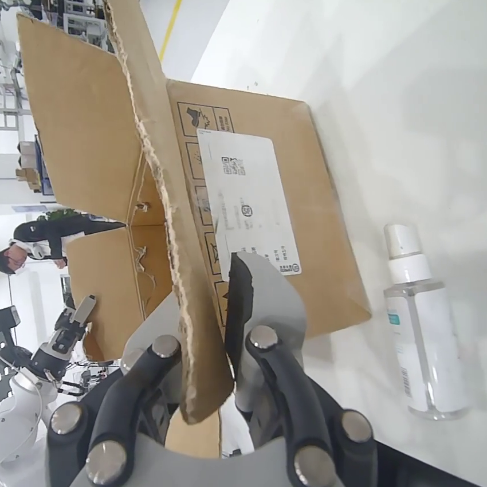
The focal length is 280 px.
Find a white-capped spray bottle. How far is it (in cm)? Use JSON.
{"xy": [419, 306], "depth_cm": 18.3}
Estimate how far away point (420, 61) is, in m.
0.183
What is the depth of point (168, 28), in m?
2.172
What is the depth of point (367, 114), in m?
0.228
